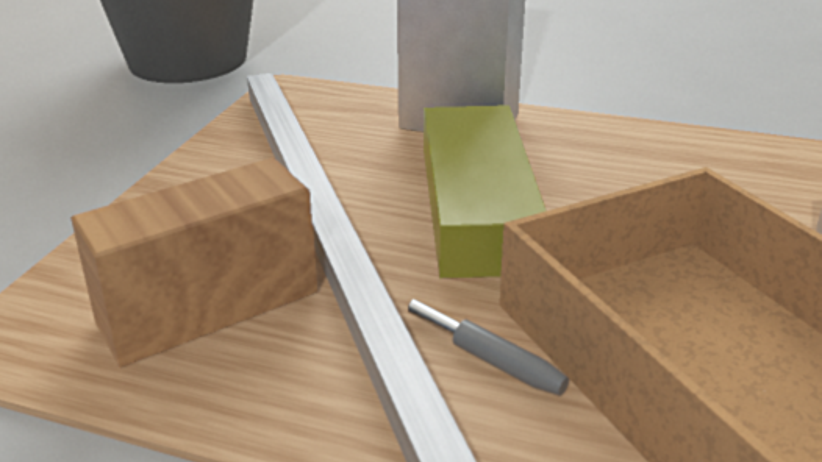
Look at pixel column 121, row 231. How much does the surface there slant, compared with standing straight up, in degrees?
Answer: 90 deg.
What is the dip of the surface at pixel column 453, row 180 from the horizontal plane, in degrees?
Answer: 0 deg.
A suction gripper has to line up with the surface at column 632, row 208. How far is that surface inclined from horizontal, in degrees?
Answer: 90 deg.
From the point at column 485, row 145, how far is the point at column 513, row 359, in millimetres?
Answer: 96 mm.
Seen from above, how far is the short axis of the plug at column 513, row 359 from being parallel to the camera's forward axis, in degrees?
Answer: 41 deg.
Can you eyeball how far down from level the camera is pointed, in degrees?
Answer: 33 deg.
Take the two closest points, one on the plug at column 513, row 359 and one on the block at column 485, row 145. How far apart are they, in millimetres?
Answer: 18 mm.
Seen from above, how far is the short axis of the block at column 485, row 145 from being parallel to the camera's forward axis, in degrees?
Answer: 88 deg.
